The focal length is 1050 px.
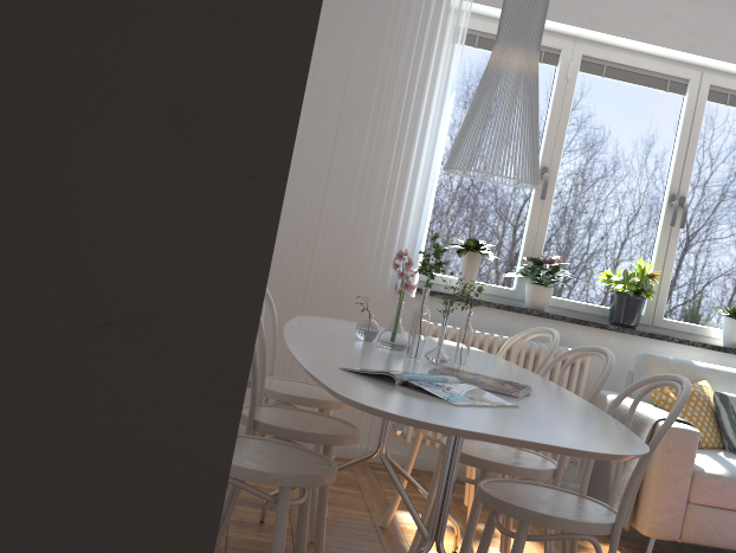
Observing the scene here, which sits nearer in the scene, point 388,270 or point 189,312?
point 189,312

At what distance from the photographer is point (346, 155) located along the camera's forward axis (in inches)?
210

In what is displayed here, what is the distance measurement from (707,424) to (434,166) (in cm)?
184

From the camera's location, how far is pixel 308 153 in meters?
5.29

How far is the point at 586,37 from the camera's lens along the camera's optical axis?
5.68 m

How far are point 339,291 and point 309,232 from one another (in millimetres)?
336

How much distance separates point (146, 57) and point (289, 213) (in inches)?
184

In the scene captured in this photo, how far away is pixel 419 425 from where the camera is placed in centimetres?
221

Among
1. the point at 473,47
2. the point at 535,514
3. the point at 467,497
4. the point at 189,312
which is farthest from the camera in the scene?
the point at 473,47

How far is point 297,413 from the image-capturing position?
3.50 metres

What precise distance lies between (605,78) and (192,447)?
5.44 m

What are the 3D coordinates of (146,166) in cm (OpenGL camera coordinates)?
(-14, 7, -67)

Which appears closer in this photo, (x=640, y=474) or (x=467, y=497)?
(x=640, y=474)

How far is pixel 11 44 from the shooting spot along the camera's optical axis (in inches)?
25.9

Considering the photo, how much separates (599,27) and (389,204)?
4.82 ft

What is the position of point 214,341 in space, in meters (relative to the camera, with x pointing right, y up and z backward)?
(-0.10, -0.04, -0.68)

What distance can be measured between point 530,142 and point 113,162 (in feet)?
8.50

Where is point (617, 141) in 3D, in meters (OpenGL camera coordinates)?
(1.39, 0.75, -5.82)

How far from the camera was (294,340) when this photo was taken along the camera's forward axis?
10.7 ft

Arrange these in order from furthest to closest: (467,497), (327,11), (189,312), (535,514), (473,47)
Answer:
(473,47) > (327,11) > (467,497) > (535,514) > (189,312)

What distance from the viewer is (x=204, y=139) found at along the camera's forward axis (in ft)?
2.21

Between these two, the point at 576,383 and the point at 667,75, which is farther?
the point at 667,75

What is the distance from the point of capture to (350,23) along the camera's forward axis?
5295 millimetres
